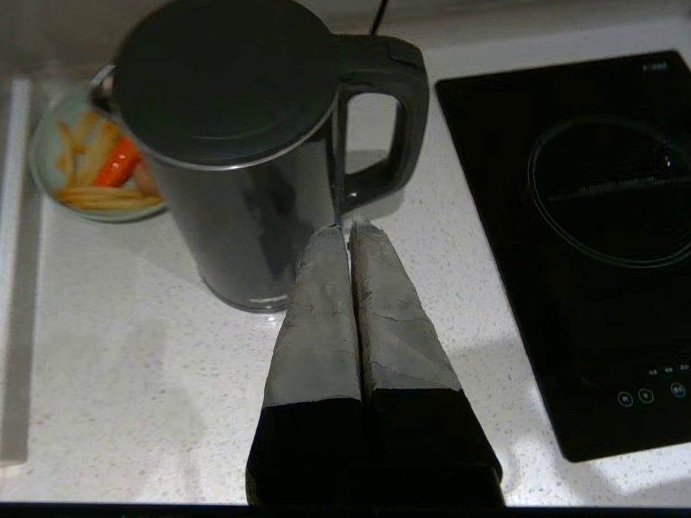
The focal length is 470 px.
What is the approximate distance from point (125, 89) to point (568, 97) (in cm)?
52.5

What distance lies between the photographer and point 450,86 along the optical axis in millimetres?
585

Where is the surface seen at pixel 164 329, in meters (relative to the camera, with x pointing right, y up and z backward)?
(-0.176, -0.068, -0.440)

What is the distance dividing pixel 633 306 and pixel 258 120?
41.4cm

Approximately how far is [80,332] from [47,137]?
24.1 centimetres

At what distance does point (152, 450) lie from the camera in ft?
1.29

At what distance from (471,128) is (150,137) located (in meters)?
0.41

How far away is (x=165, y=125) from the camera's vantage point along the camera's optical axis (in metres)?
0.25

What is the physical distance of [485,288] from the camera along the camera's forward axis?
48.1 cm

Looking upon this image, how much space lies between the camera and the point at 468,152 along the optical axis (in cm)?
54.5

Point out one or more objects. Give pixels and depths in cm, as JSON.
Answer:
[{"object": "kettle", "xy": [232, 144], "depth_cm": 24.5}, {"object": "counter", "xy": [117, 375], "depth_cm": 41.8}, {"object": "handle", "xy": [412, 120], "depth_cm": 31.1}]

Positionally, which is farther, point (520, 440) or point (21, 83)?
point (21, 83)

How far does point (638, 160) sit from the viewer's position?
0.56 m

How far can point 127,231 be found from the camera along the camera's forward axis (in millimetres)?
483

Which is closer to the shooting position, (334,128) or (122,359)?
(334,128)

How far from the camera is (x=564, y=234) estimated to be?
0.51 metres

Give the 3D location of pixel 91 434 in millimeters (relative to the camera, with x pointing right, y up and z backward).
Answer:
(-227, -157, -395)

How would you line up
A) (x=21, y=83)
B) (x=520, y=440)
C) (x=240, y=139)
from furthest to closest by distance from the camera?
1. (x=21, y=83)
2. (x=520, y=440)
3. (x=240, y=139)
